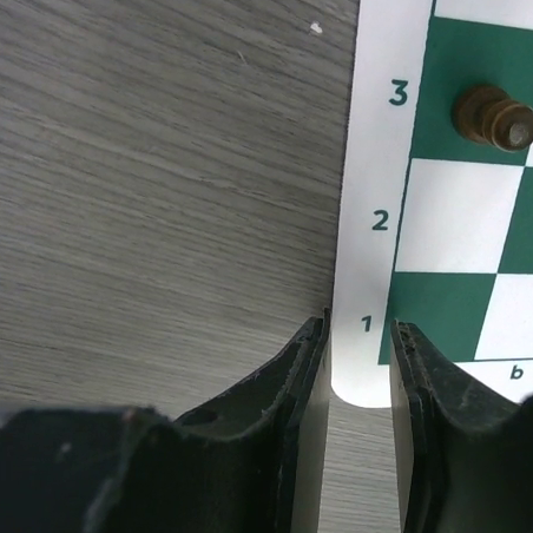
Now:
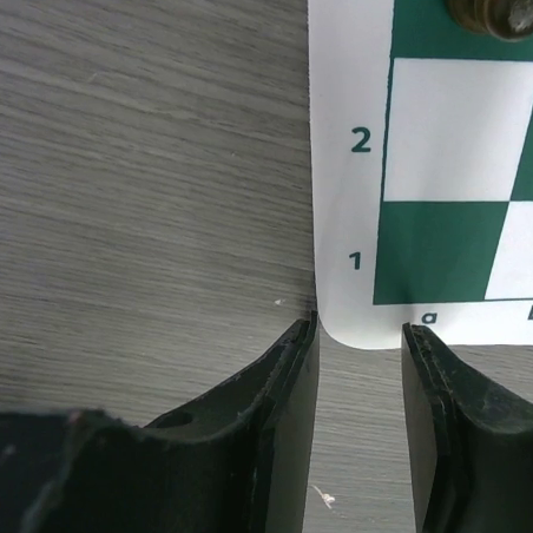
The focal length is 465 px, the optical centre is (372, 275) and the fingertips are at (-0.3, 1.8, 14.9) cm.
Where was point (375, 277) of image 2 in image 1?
[381, 339]
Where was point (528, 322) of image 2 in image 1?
[511, 381]
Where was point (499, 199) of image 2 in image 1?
[488, 272]
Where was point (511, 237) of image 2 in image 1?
[497, 304]
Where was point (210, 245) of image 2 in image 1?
[226, 300]
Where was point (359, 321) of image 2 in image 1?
[364, 376]
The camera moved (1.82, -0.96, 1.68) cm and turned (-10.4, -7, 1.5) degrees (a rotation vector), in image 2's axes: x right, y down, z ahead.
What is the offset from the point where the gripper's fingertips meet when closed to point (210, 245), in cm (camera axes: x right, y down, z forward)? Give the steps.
Match in image 1: (226, 300)
Lens distortion: small
With the camera's turn undone = (226, 300) rotated by (10.4, 7, -1.5) degrees = (285, 219)
Parallax in x = 285 - 210 = 75 px
Pixels from centre = 285 - 372 = -87 px
Depth = (focal length · move right - pixels from centre · move ahead) / parallax = (465 · 1.82 - (-87) · 1.68) / 75 = (846.3 - (-146.16)) / 75 = 992.46 / 75 = 13.2 cm
Right of the camera = (x - centre x) · depth / focal length = (210 - 372) · 13.2 / 465 = -4.6 cm
Down from the camera = (y - centre y) · depth / focal length = (245 - 275) · 13.2 / 465 = -0.9 cm
Offset = (right, down, depth) - fingertips = (-4.6, -0.9, 13.2) - (-0.3, 1.8, 14.9) = (-4.3, -2.7, -1.7) cm
Would closing now pinch that exact spot? no
